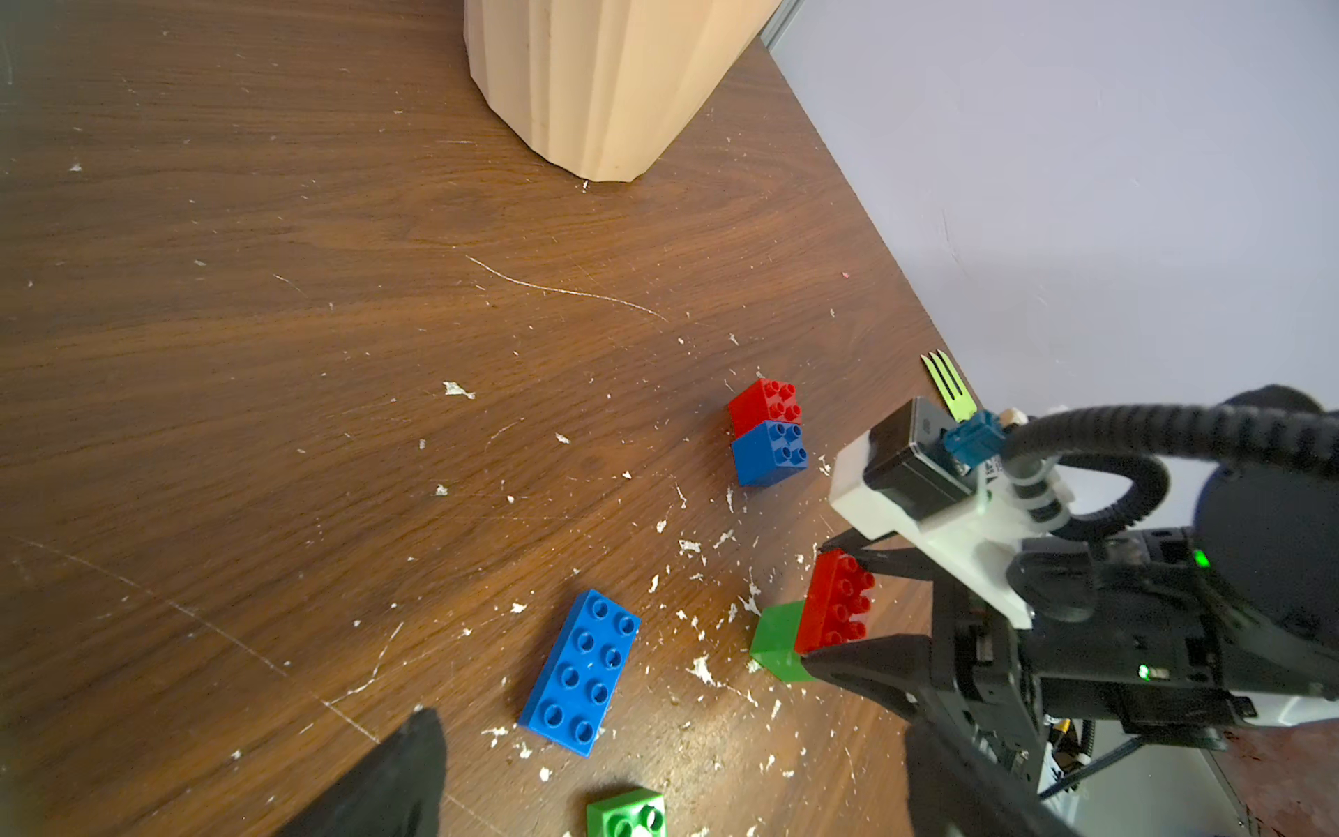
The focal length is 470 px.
Which is farther out, the long blue brick near (588, 658) or the beige flower pot?
the beige flower pot

Out of the green brick near (778, 626) and the green fork, which is closer in?
the green brick

Not the length, the width: how wide is the long blue brick near (588, 658) (centimetres)? No need to be exact.
3 centimeters

